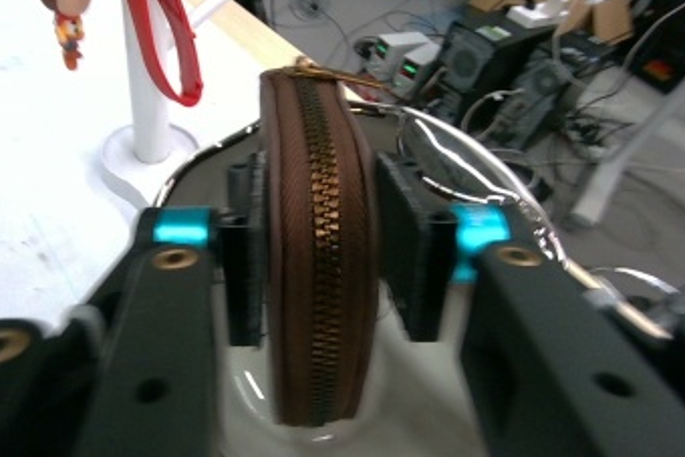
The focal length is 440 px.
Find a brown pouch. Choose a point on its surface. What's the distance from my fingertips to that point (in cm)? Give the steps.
Where the fingertips would meet: at (320, 240), depth ~ 11.2 cm
Brown pouch: at (323, 210), depth ~ 9.7 cm
Forward = object depth - fingertip depth = 9.7 - 11.2 = -1.5 cm
Right of the fingertips ~ 0.0 cm
Down from the fingertips ~ -0.8 cm
Distance = sqrt(forward**2 + right**2 + down**2) = sqrt((-1.5)**2 + 0.0**2 + (-0.8)**2) = 1.7 cm
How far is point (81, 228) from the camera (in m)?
0.229
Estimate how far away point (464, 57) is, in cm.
132.0
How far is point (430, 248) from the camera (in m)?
0.085
